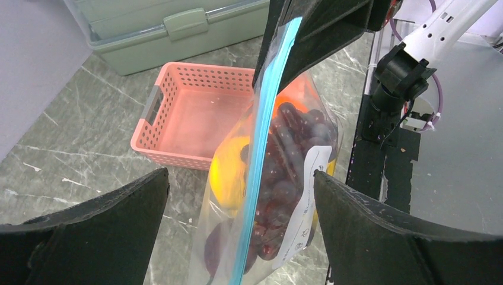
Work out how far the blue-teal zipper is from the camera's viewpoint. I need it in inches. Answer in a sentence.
The blue-teal zipper lies at roughly 5.3 inches from the camera.
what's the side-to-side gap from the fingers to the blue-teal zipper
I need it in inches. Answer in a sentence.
For the fingers to line up with the blue-teal zipper, the hand should shift 0.7 inches right.
